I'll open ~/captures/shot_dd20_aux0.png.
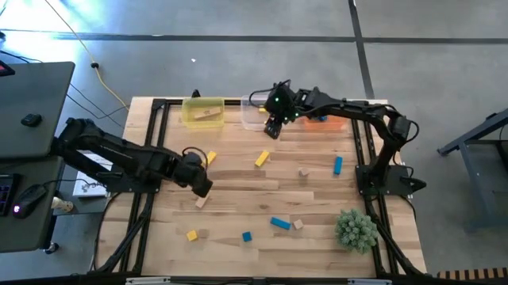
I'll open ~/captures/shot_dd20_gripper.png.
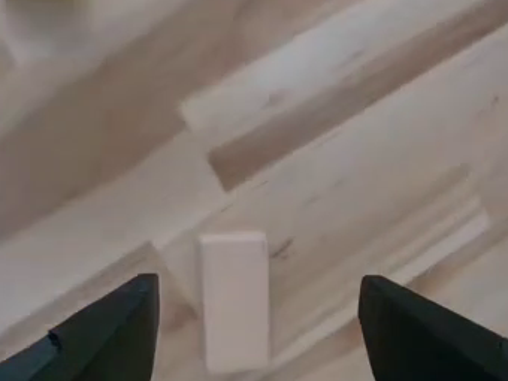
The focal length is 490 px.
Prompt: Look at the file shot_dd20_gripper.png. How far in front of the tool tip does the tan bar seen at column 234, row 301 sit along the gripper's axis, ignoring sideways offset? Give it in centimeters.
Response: Around 10.2 cm.

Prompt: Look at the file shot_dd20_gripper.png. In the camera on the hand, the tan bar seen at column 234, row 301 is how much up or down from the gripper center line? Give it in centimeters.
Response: 5.9 cm down.

